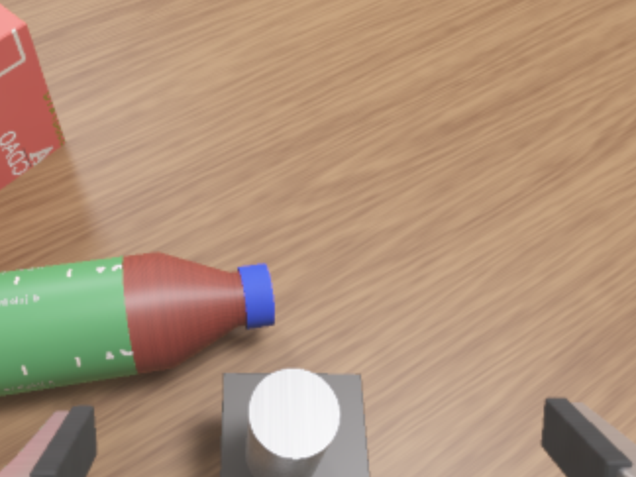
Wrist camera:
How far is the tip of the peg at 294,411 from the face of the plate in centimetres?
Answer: 5.1cm
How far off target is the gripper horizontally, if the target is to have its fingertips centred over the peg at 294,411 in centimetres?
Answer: 1.5cm
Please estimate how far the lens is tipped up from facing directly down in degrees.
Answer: 33 degrees
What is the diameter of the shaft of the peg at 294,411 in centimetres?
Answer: 2.8cm
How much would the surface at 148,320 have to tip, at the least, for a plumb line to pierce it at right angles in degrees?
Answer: 34 degrees
